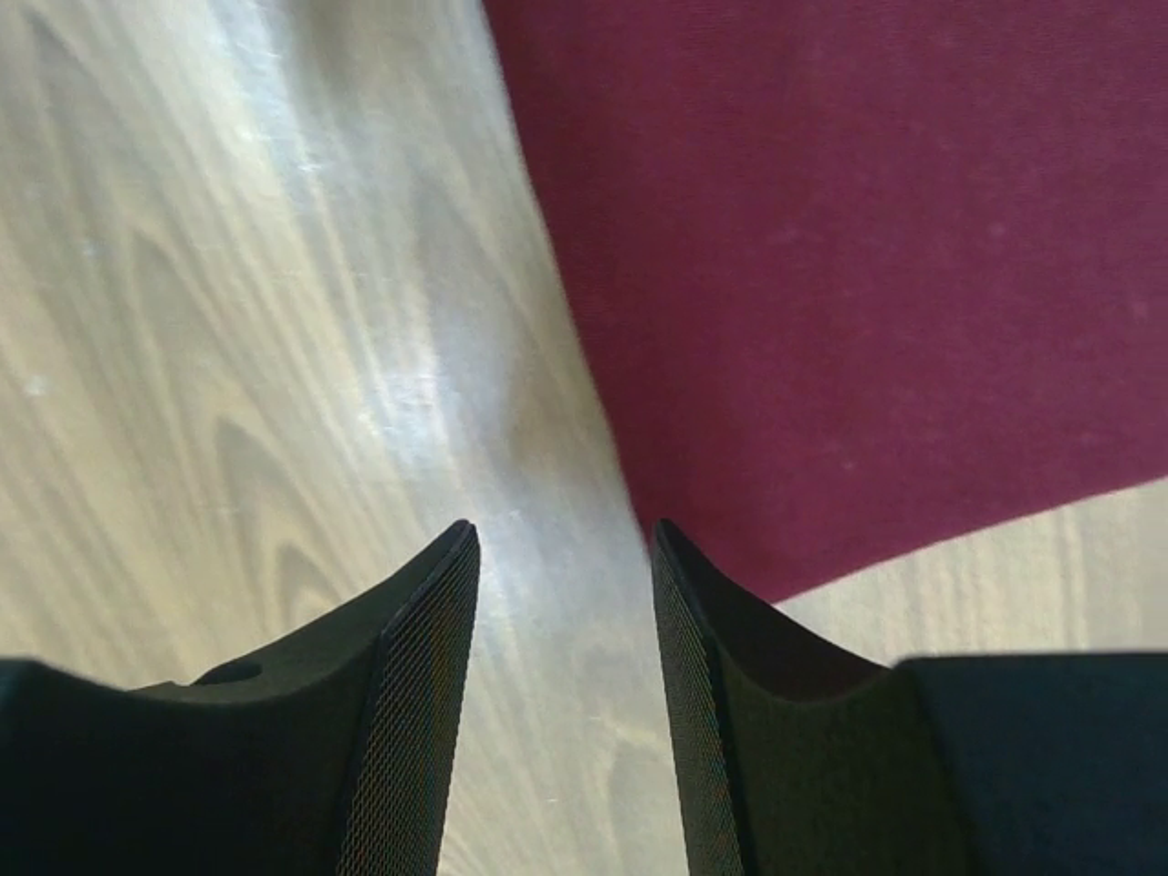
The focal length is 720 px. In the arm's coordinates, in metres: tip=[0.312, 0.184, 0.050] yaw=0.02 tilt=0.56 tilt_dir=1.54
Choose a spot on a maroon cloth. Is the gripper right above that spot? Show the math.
Maroon cloth: at (862, 232)
Spot straight below the gripper: (563, 483)
Offset right in the image ≈ 0.066 m
Offset up in the image ≈ 0.059 m
Image right, in the arm's axes = (cos(yaw), sin(yaw)) = (cos(0.02), sin(0.02)) = (1.000, 0.020)
Image up, in the arm's axes = (-sin(yaw), cos(yaw)) = (-0.020, 1.000)
Move = offset right × image right + offset up × image up = 0.066 × (1.000, 0.020) + 0.059 × (-0.020, 1.000) = (0.065, 0.060) m
New position = tip + move = (0.312, 0.184) + (0.065, 0.060) = (0.377, 0.244) m
Length of the move = √(0.065² + 0.060²) = 0.088 m
Lined up (within 0.02 m)? 0.088 ≥ 0.02, so no
